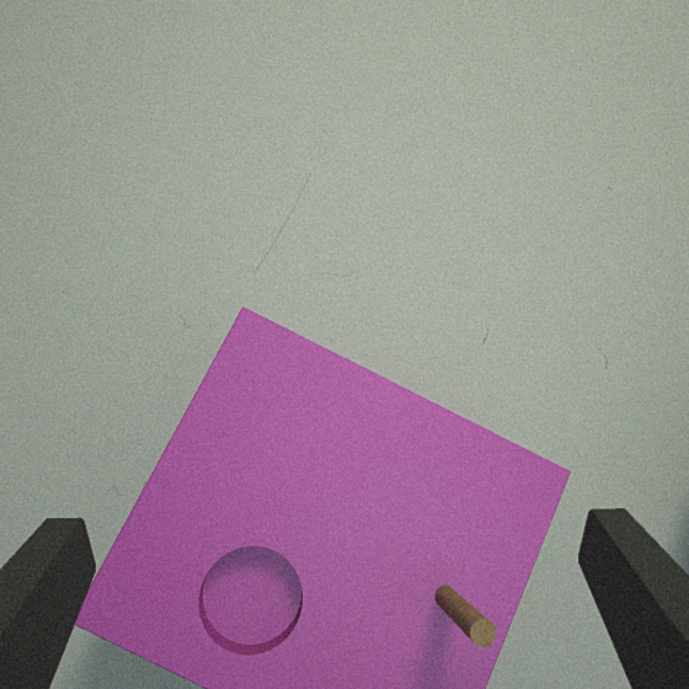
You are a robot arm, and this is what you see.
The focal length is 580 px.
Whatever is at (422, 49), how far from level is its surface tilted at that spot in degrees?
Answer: 0°
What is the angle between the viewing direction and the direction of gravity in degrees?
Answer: 11°
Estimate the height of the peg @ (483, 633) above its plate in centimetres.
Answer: 3 cm
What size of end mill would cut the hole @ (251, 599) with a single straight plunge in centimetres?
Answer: 3 cm
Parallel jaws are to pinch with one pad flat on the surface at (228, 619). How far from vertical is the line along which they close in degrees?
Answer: 0°
